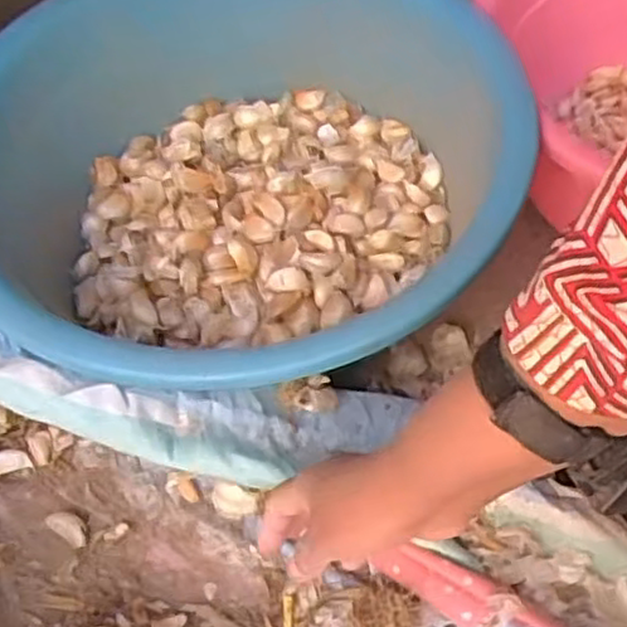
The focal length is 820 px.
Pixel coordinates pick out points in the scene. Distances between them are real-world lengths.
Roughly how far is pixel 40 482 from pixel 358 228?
1.045ft

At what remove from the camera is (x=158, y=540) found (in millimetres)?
607

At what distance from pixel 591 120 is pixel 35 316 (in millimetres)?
577

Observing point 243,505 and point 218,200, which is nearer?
point 243,505

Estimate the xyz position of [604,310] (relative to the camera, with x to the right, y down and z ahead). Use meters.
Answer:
(0.113, -0.001, 0.308)

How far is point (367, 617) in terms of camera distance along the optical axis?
528 millimetres

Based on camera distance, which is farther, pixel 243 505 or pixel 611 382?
pixel 243 505

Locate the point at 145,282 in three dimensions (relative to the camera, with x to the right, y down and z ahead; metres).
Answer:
(-0.133, -0.024, 0.663)

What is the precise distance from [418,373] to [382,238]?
0.380 feet

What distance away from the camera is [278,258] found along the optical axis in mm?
672

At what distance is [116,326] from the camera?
65.0 cm

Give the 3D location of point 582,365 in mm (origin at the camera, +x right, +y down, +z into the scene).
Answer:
(109, 21, 323)

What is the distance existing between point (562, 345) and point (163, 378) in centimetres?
26.0

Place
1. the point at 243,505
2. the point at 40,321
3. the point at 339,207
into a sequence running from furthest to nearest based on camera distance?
the point at 339,207 > the point at 243,505 > the point at 40,321

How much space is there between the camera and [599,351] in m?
0.316

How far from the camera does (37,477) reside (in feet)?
2.083

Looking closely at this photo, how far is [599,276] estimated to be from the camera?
0.308m

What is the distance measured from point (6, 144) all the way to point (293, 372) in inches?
14.35

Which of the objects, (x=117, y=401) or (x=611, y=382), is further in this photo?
(x=117, y=401)

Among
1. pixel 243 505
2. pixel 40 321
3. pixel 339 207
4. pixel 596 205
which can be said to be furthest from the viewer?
pixel 339 207

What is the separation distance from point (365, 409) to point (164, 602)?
19.6 centimetres

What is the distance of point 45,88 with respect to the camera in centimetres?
72.8

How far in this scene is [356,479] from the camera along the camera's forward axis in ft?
1.334
